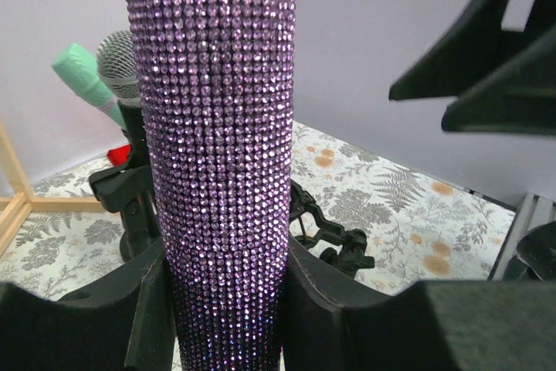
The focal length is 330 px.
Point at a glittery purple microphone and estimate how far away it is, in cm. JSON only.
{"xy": [214, 44], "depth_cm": 6.9}
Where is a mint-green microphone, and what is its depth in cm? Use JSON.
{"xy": [76, 63], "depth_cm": 33.6}
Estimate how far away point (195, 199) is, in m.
0.082
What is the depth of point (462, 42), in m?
0.247
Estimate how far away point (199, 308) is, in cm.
9.5
